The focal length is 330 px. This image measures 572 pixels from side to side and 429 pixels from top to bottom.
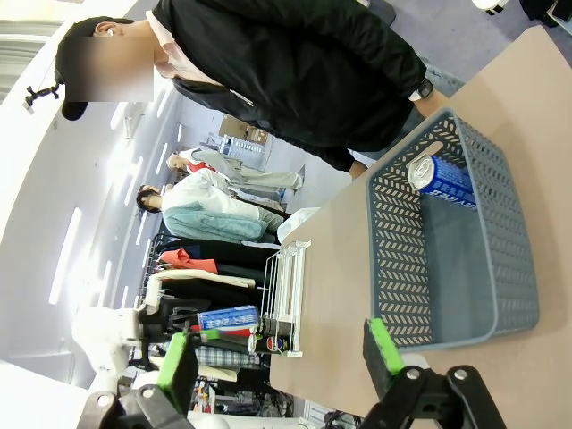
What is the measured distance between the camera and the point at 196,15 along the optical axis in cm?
53.8

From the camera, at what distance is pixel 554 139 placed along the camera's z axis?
31.6 centimetres

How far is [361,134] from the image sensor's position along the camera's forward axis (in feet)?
2.46

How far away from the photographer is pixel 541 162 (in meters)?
0.34

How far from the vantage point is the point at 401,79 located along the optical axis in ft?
1.99

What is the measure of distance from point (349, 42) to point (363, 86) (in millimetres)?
113

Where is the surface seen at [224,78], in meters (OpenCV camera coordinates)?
(-0.121, -0.315, 0.646)

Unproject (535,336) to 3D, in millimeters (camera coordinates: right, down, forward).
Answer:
(320, 141, 303)

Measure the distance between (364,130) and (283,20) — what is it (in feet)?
1.07

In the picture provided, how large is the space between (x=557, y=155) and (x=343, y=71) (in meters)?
0.46

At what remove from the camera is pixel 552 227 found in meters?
0.31

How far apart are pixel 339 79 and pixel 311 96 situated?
0.07 m

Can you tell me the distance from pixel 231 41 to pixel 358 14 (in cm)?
25.7

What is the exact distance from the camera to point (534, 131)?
1.168 feet

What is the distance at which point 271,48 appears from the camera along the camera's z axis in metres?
0.58

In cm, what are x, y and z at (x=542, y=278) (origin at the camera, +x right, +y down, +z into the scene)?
(33.0, 6.8, 31.3)

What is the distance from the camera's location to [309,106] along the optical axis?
67.4cm
